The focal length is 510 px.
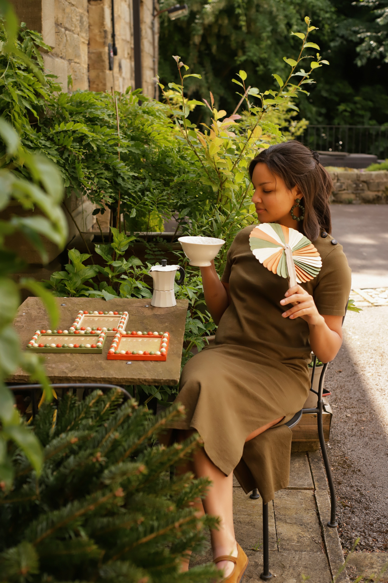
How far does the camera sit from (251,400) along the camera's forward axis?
1789mm

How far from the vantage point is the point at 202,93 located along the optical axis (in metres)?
16.9

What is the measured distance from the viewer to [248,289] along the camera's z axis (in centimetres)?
207

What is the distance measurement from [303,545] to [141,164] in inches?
90.2

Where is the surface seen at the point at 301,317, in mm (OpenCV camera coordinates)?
(414, 101, 1977)

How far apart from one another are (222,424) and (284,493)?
0.94 meters

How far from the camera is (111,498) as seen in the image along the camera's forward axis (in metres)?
0.86

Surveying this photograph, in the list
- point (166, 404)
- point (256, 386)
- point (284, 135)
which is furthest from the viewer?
point (284, 135)

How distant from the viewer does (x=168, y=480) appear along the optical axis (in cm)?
105

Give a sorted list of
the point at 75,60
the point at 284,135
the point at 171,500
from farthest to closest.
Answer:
the point at 284,135
the point at 75,60
the point at 171,500

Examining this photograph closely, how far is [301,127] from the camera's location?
11.5 meters

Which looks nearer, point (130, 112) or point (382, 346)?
point (130, 112)

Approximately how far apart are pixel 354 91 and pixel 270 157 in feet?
60.4

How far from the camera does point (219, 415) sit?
1.69 m

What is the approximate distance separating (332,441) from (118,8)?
554 cm

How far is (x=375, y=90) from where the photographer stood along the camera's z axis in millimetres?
17938

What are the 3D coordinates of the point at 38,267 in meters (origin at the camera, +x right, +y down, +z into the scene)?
(-0.95, -0.14, 3.12)

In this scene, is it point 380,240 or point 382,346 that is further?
point 380,240

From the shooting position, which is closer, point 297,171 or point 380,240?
point 297,171

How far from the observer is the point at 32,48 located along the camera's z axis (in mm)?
2902

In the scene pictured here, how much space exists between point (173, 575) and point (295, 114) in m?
9.71

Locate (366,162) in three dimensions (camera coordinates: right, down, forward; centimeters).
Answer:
(437, -326, 1295)

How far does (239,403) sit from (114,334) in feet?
1.63
